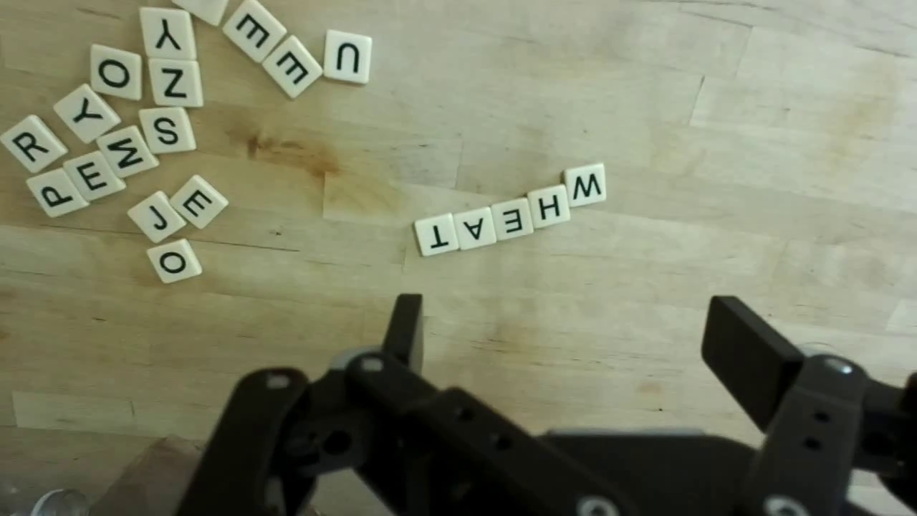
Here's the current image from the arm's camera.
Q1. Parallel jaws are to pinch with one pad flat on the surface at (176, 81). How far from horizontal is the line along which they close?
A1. ~89°.

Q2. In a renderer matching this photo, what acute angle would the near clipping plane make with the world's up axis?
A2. ~67°.

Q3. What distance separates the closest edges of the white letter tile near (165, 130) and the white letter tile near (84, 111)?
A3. ~9 mm.

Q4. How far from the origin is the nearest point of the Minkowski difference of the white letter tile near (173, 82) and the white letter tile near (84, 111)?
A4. ~18 mm.

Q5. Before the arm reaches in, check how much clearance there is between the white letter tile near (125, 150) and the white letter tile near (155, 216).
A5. ~11 mm.

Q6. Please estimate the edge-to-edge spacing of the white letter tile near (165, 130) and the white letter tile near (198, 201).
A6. ~11 mm.

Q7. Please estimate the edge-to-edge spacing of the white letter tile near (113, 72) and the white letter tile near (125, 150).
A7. ~12 mm.

